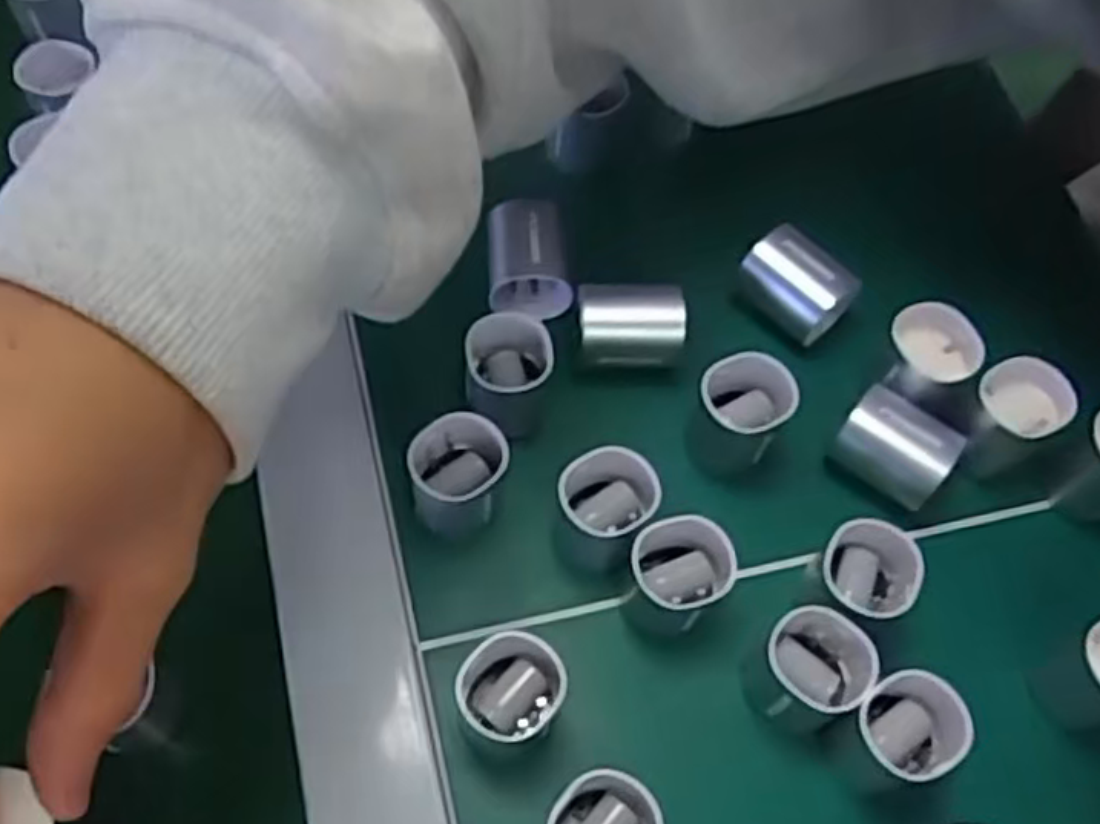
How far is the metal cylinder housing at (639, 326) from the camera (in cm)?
36.2
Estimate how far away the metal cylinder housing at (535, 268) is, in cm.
37.6
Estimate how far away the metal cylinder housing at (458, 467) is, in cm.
33.1
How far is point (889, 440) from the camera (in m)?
0.33
